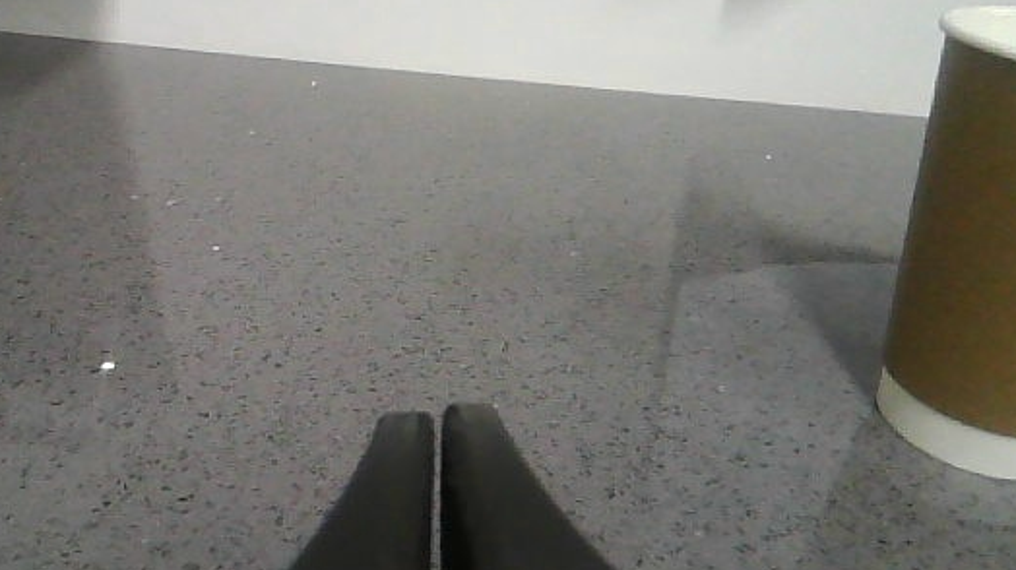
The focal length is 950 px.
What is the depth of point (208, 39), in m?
0.675
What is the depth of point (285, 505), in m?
0.253
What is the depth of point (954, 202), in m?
0.282
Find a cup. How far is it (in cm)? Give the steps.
Pixel: (976, 388)
Endpoints: (974, 8), (974, 470)
Size in pixels = 470 − 8 = 462 px
Real size ≈ 14.2 cm
Depth = focal length × real size ÷ size in pixels = 950 × 14.2 ÷ 462 = 29.2 cm
